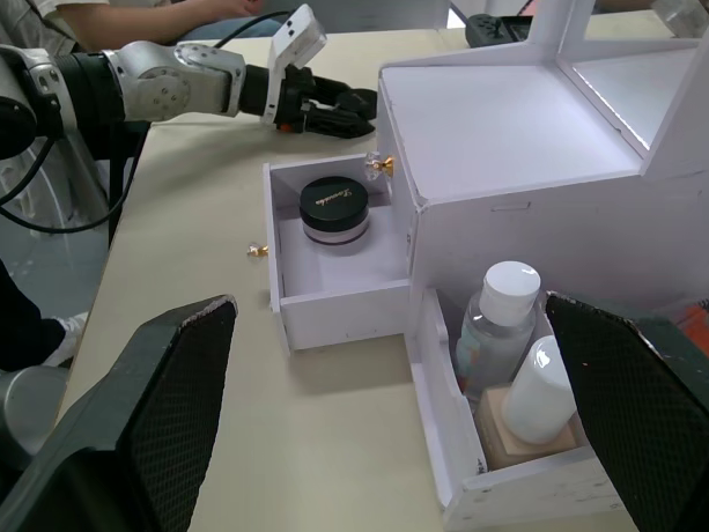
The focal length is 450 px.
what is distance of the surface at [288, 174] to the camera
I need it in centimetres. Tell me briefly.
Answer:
The depth of the surface at [288, 174] is 35.8 cm.
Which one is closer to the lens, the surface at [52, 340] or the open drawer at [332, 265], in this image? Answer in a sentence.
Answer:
Between the surface at [52, 340] and the open drawer at [332, 265], the one that comes first in depth is the open drawer at [332, 265].
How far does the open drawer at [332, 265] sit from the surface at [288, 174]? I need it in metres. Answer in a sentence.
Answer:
Measured point to point, the surface at [288, 174] and the open drawer at [332, 265] are 0.081 m apart.
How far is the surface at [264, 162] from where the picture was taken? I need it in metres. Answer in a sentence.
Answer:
The surface at [264, 162] has a depth from the camera of 0.451 m.
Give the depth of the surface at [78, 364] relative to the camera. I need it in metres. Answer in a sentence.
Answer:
Measured from the camera, the surface at [78, 364] is 0.301 m away.
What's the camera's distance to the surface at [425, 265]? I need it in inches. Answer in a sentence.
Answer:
The surface at [425, 265] has a depth from the camera of 9.7 in.
